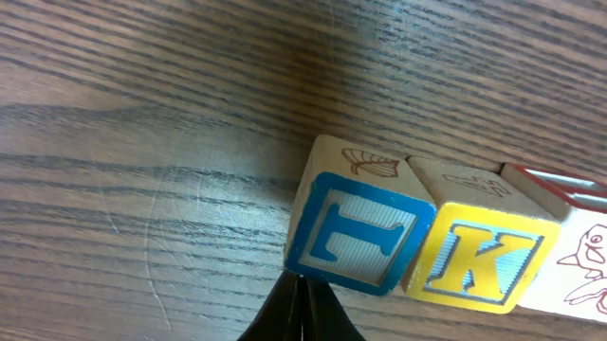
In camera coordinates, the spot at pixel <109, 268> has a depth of 121 millimeters.
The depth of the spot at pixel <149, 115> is 97 millimeters.
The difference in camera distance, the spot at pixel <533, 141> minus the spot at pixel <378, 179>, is 21 millimeters.
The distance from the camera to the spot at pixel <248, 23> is 85 millimeters.
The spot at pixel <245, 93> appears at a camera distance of 93 millimeters.
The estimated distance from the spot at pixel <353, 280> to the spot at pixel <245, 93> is 61 millimeters.
